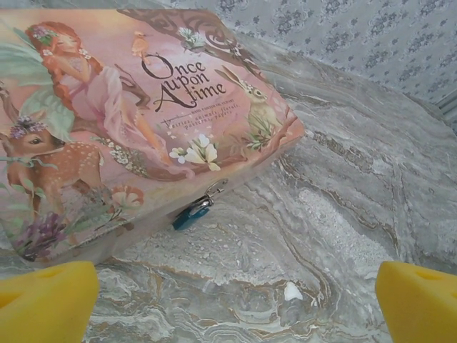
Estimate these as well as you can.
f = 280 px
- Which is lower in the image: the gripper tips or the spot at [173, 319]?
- The spot at [173, 319] is lower in the image.
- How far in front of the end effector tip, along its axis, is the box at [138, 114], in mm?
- Around 129 mm to go.
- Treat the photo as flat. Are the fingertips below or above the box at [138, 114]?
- In the photo, the fingertips are below the box at [138, 114].
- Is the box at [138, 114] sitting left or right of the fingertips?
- Hmm, left.
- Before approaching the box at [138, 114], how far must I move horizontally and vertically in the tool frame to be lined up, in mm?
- Go 69 mm to the left and 22 mm up.
